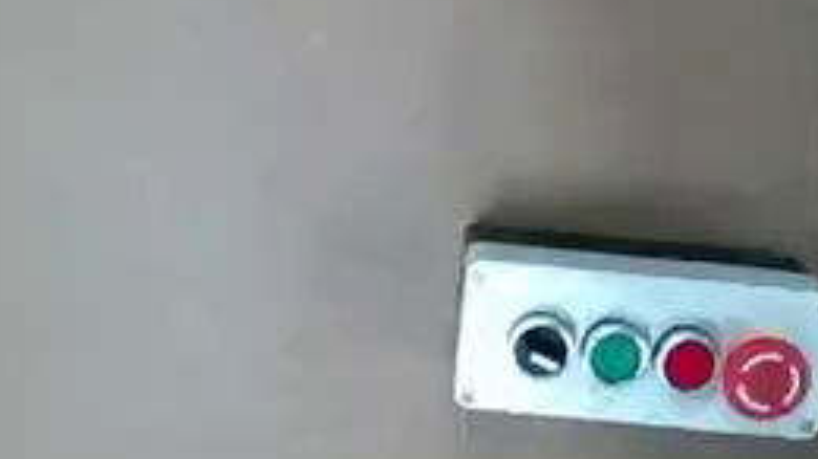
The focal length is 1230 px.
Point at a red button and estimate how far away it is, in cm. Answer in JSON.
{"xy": [766, 372], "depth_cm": 53.6}
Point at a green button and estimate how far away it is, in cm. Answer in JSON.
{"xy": [611, 347], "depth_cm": 54.4}
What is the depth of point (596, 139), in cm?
60.2
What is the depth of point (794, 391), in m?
0.54
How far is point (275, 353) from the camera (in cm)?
62.2
